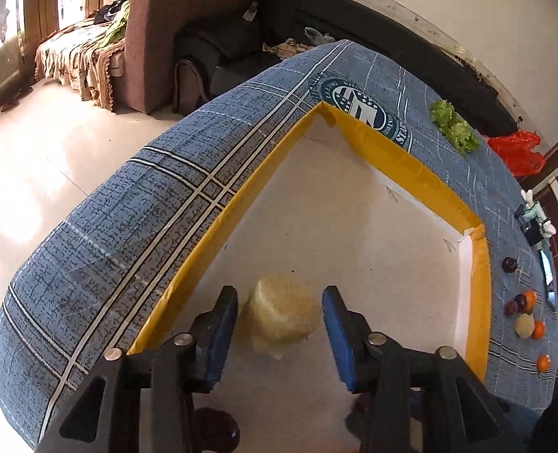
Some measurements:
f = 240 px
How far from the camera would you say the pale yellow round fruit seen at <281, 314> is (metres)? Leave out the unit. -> 0.102
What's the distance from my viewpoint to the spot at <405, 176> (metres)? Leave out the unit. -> 0.219
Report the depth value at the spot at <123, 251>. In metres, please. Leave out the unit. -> 0.123
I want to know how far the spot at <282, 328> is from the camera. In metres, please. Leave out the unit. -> 0.103
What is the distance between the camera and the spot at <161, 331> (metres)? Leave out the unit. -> 0.096
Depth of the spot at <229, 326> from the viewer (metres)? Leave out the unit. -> 0.093
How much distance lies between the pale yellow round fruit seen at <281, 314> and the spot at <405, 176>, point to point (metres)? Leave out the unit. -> 0.194
